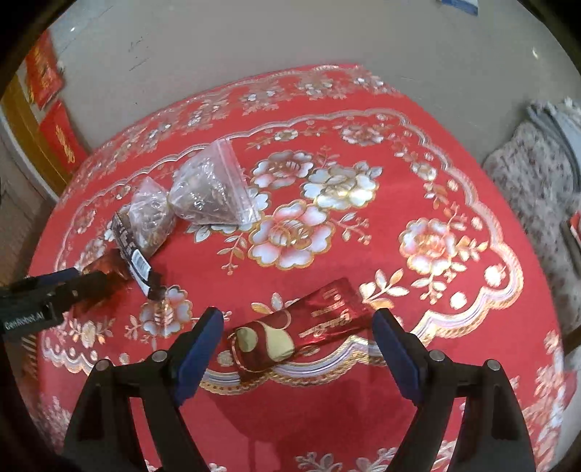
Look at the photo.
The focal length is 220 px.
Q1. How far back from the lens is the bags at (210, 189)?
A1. 156 mm

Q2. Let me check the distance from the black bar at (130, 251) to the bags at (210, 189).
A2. 92 mm

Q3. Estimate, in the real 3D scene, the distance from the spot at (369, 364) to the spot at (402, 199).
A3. 128 mm

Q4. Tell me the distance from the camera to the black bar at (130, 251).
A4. 155 mm

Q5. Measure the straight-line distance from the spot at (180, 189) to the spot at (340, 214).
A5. 128 mm

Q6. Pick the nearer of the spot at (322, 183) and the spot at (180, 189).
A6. the spot at (180, 189)

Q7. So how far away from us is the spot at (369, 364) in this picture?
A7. 111 mm

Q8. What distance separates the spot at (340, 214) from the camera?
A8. 166 mm

